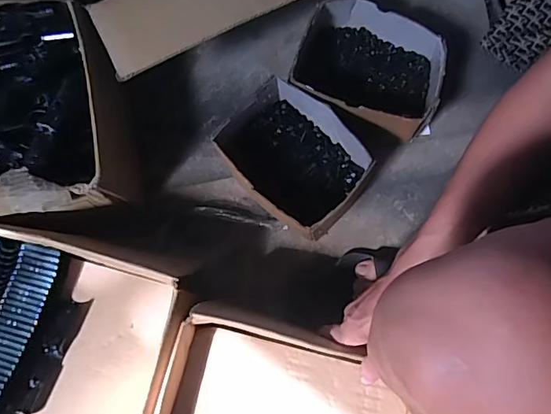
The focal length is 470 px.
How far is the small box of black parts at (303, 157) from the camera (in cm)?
67.8
